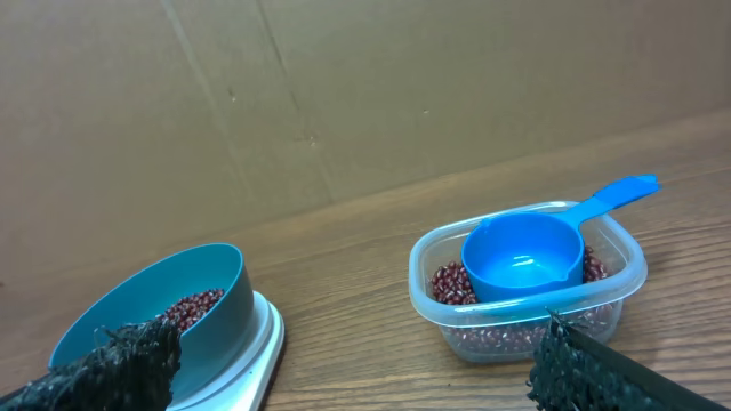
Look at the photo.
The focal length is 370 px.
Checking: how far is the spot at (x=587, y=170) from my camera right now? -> Estimated at 49.4 cm.
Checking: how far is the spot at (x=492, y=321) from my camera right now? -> Estimated at 24.3 cm.
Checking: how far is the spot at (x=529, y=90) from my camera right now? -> Estimated at 55.0 cm.
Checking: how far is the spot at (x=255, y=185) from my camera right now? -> Estimated at 66.3 cm.
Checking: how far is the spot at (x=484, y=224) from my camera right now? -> Estimated at 31.7 cm.
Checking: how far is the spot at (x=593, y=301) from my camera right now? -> Estimated at 22.8 cm.
